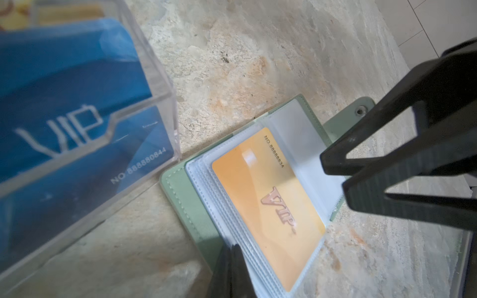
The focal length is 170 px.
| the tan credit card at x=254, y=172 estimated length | 3.3 in. |
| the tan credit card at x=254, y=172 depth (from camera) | 4.3 in. |
